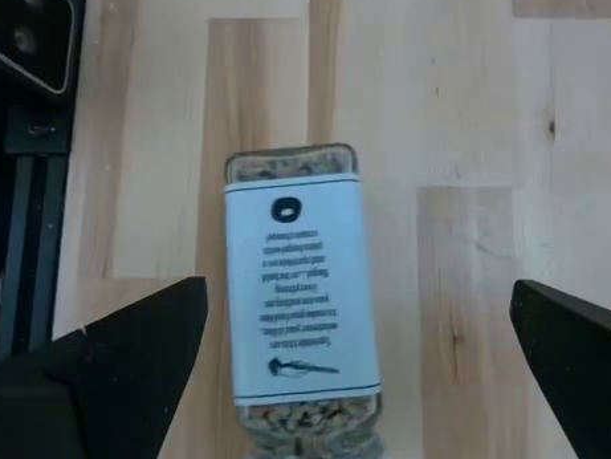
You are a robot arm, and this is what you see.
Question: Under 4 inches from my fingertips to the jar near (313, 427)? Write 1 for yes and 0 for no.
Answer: 1

